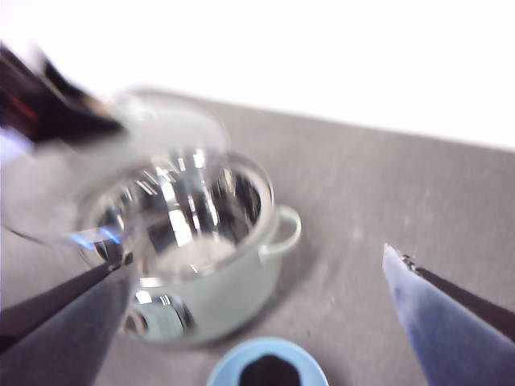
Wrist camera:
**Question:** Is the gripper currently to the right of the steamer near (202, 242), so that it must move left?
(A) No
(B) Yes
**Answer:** (B) Yes

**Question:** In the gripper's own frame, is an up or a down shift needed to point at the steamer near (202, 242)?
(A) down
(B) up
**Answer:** (A) down

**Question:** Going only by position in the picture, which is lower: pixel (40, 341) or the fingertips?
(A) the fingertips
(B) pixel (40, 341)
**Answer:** (B) pixel (40, 341)

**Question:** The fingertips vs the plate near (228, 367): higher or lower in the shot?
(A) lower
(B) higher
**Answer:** (B) higher

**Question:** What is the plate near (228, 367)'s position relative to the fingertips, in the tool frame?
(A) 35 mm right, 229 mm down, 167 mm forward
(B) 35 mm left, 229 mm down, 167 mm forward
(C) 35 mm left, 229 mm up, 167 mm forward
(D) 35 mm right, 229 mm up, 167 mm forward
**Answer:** (B) 35 mm left, 229 mm down, 167 mm forward

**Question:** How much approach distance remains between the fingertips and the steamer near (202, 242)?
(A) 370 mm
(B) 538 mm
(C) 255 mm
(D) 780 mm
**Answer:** (A) 370 mm

